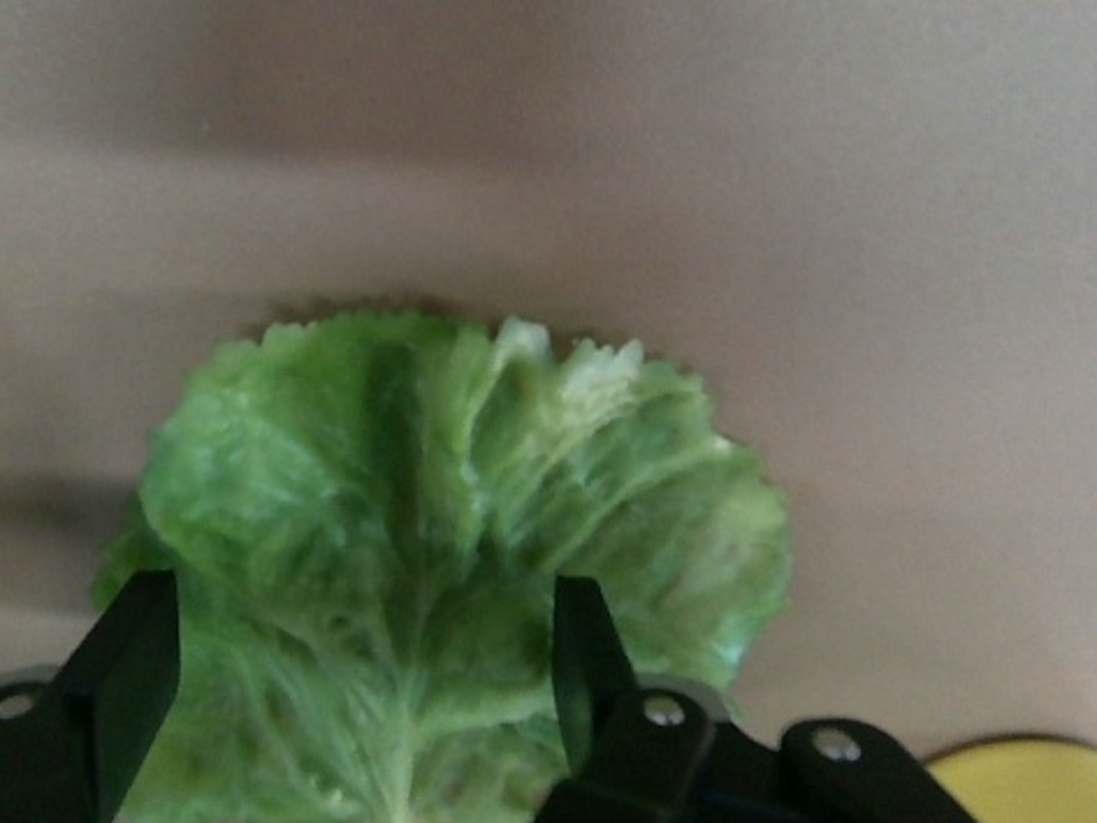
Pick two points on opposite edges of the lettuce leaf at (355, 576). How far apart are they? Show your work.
True size ≈ 12.3 cm
Edges: (98, 576), (787, 576)
Apparent size = 787 - 98 = 689 px
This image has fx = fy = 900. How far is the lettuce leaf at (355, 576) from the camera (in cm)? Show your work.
Depth = focal length × true size / apparent size = 900 × 12.3 / 689 = 16.1 cm
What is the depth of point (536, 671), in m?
0.154
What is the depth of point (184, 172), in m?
0.140
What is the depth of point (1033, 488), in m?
0.159
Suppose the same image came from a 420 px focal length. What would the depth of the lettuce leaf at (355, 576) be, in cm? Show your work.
Depth = focal length × true size / apparent size = 420 × 12.3 / 689 = 7.5 cm
